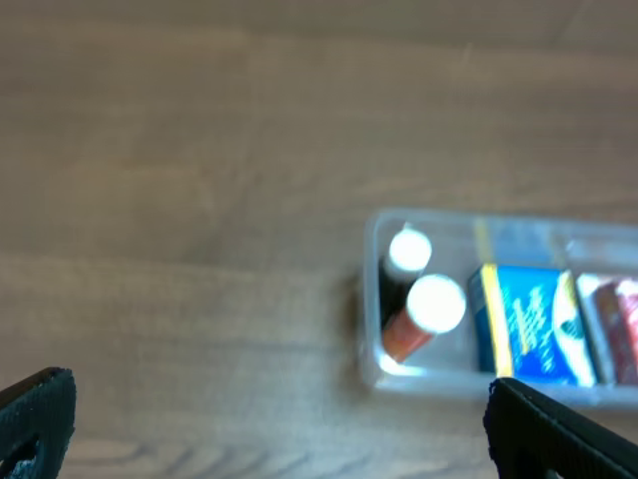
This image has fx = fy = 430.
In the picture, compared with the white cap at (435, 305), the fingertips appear lower.
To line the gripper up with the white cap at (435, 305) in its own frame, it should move 9.6 cm right and 8.0 cm down.
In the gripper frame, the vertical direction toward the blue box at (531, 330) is down.
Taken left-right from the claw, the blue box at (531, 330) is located 21.5 cm right.
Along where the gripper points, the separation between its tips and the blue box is 22.5 cm.
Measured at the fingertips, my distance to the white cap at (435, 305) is 19.5 cm.
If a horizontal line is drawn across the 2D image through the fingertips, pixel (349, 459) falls below it.
